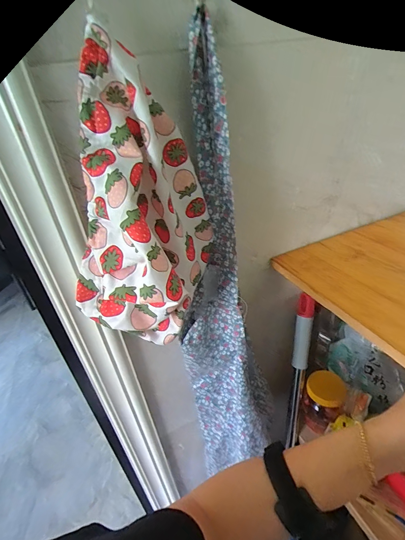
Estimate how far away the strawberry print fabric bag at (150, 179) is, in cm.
31.3
